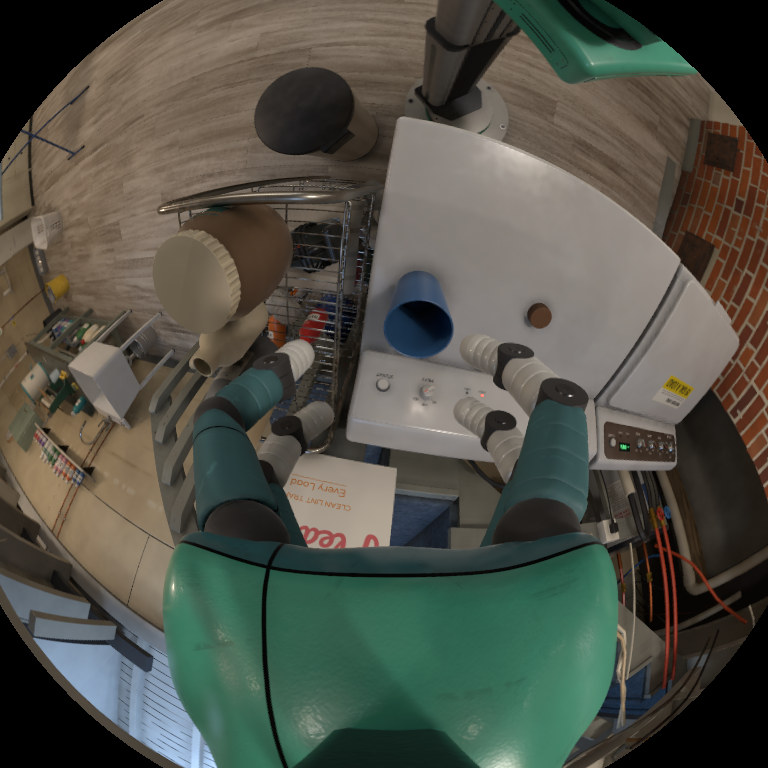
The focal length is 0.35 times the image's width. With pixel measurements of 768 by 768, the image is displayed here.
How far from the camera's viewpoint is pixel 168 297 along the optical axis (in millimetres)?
278

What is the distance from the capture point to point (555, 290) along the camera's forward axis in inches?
18.35

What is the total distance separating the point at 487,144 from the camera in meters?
0.30

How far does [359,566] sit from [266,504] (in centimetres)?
3.0

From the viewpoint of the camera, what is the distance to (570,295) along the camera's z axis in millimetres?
465

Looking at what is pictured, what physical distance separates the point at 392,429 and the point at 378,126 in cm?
133.0

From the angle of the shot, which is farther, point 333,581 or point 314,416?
point 314,416

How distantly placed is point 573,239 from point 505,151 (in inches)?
8.57

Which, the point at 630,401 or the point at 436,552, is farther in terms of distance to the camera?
the point at 630,401

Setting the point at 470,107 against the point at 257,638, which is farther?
the point at 470,107

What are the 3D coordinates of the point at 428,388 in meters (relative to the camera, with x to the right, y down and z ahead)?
(0.097, 0.010, 0.577)

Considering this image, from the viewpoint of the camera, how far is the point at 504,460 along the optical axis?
0.10 meters

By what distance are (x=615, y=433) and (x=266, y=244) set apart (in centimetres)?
104.9

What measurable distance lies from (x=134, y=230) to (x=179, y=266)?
7.001ft

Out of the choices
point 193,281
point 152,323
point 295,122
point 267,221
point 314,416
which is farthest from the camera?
point 152,323

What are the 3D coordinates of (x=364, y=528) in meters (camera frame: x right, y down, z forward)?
(-0.045, 0.335, 0.556)

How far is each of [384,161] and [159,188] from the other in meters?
1.50

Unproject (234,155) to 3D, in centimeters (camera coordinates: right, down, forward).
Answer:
(-81.6, -124.8, 91.0)

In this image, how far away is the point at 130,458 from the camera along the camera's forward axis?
1.31 metres

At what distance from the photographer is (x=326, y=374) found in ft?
3.31

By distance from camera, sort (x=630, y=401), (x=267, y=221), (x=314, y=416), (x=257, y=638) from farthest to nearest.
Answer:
(x=630, y=401) → (x=267, y=221) → (x=314, y=416) → (x=257, y=638)

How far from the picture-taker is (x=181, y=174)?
93.3 centimetres

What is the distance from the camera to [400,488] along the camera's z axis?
72.9cm
